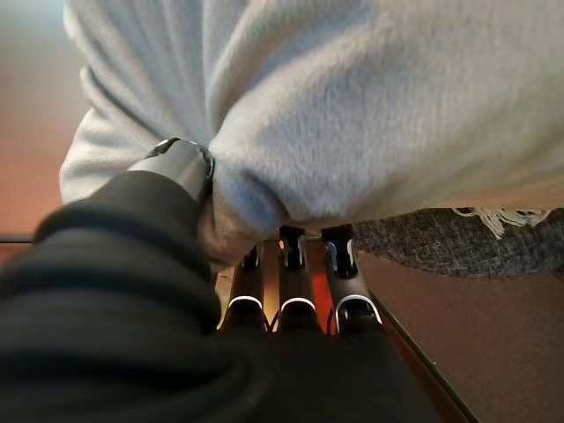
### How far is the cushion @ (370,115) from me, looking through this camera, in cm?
Roughly 6.1 cm

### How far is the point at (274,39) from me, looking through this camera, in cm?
Roughly 7.0 cm

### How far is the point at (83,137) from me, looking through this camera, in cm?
Roughly 11.6 cm

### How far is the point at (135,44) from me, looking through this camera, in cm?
Roughly 10.0 cm

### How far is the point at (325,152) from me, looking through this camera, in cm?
Roughly 6.5 cm

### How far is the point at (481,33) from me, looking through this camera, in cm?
Roughly 5.3 cm

